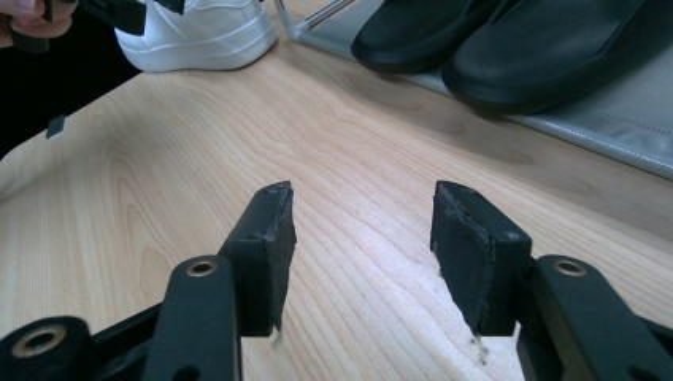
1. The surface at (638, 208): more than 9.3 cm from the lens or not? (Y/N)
Y.
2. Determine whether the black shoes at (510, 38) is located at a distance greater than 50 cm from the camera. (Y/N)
N.
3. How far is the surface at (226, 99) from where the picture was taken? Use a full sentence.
In camera coordinates, the surface at (226, 99) has a depth of 36.0 cm.
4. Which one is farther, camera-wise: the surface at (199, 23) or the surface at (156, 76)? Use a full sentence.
In terms of distance to the camera, between the surface at (199, 23) and the surface at (156, 76) the larger belongs to the surface at (156, 76).
